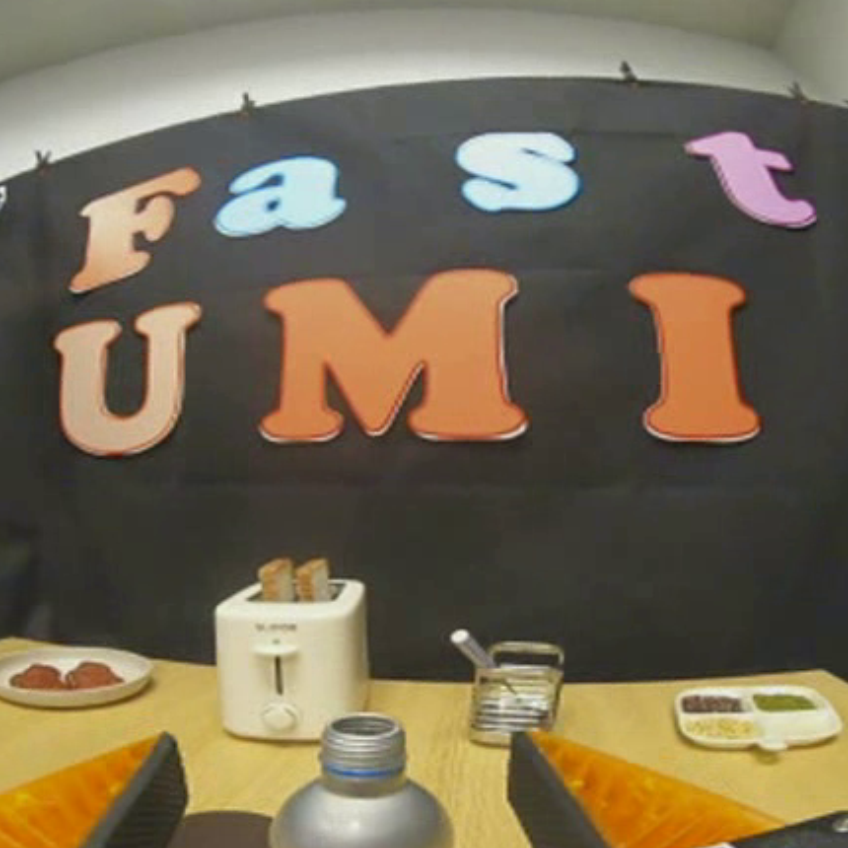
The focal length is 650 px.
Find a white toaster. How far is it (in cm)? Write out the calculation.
Position in the image: (288, 645)
Endpoints: (216, 665), (366, 657)
Span in the image = √((366 - 216)² + (665 - 657)²) = 150 px
Real span ≈ 15.2 cm
Depth = focal length · real span / span in the image = 650 · 15.2 / 150 = 65.9 cm
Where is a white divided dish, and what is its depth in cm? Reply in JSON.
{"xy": [746, 724], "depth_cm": 51.9}
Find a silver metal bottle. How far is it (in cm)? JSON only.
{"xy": [359, 837], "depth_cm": 22.8}
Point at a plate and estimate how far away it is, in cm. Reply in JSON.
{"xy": [62, 659], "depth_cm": 89.2}
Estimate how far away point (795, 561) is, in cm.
73.7
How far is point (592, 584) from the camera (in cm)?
83.2
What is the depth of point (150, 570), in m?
1.05
